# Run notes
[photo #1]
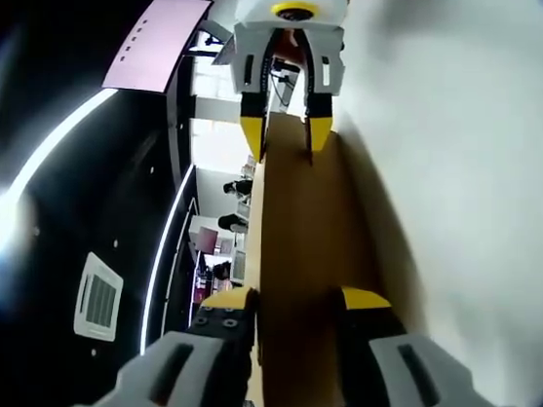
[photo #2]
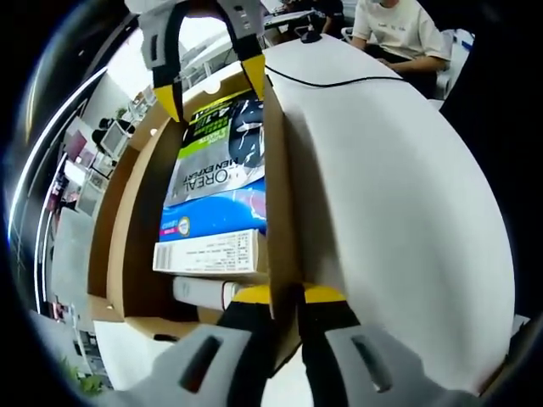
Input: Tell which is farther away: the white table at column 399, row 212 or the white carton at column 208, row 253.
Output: the white table
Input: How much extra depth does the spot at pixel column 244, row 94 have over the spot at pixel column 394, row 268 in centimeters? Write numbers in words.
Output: seven centimetres
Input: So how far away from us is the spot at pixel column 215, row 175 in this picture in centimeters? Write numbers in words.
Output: fifteen centimetres
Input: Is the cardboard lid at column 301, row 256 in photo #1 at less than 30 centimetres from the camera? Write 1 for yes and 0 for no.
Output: 1
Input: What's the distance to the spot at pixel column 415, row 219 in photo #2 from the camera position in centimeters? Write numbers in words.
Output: fourteen centimetres
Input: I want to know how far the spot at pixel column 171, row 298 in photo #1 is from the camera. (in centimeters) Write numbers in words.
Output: four hundred fifty-six centimetres
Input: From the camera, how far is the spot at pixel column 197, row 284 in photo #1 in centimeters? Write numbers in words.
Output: three hundred twenty-two centimetres
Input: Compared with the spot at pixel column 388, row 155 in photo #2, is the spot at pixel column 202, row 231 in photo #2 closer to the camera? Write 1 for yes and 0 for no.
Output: 1
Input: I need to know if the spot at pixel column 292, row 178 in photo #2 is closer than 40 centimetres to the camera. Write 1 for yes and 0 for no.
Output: 1
